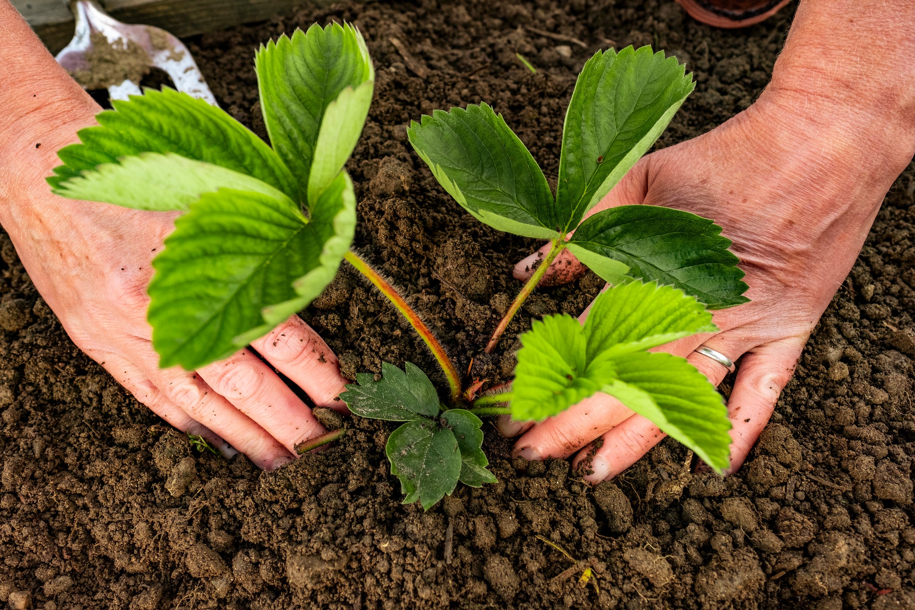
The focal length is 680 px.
deeper object, the green strawberry leaf seen at (176,137) vs the hairy stem seen at (412,320):
The hairy stem.
